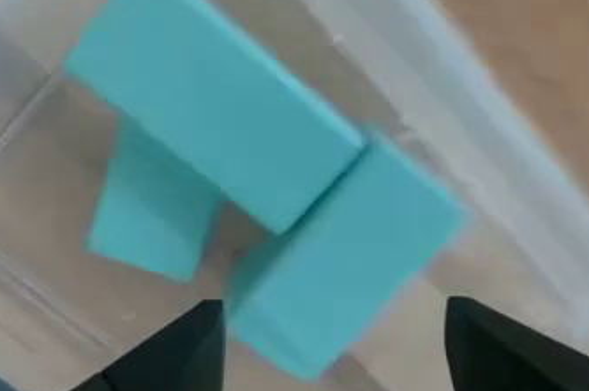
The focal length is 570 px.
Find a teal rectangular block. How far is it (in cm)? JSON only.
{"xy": [314, 284], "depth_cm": 14.2}
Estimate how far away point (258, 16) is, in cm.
14.9
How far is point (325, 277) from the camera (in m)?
0.141
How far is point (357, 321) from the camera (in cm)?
14.7
